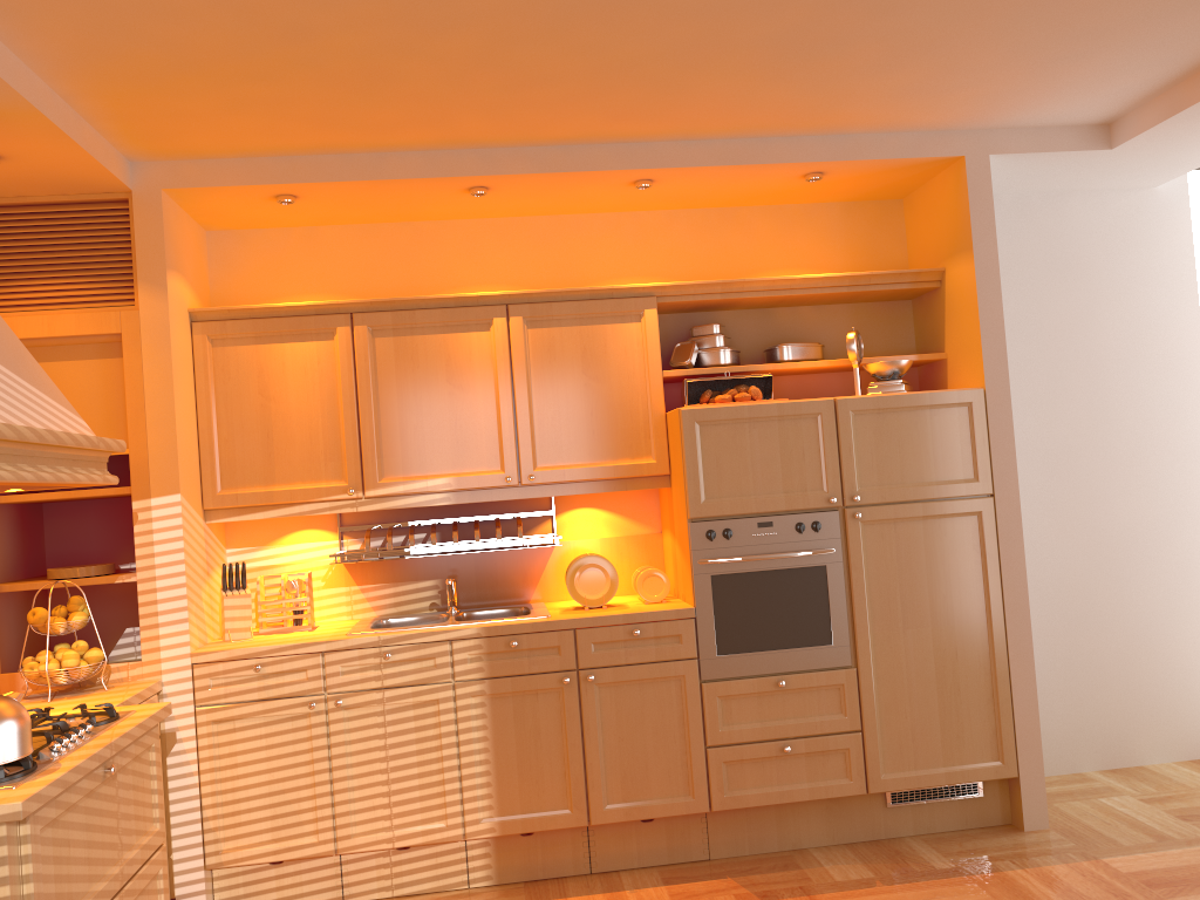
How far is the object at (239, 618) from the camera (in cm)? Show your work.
Edges: (237, 591), (238, 640)
Real size ≈ 18.5 cm
Size in the image = √((238 − 237)² + (640 − 591)²) = 49 px
Focal length ≈ 1040 px
Distance from the camera = focal length × real size ÷ size in the image = 1040 × 18.5 ÷ 49 = 392.7 cm
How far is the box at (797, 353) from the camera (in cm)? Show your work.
Edges: (764, 353), (823, 350)
Real size ≈ 24.8 cm
Size in the image = √((823 − 764)² + (353 − 350)²) = 59 px
Distance from the camera = focal length × real size ÷ size in the image = 1040 × 24.8 ÷ 59 = 437.2 cm
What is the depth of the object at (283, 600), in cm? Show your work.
Edges: (285, 574), (285, 632)
Real size ≈ 22.9 cm
Size in the image = 632 − 574 = 58 px
Distance from the camera = focal length × real size ÷ size in the image = 1040 × 22.9 ÷ 58 = 410.6 cm
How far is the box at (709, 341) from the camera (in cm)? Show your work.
Edges: (692, 340), (725, 335)
Real size ≈ 14.1 cm
Size in the image = √((725 − 692)² + (340 − 335)²) = 33 px
Distance from the camera = focal length × real size ÷ size in the image = 1040 × 14.1 ÷ 33 = 444.4 cm
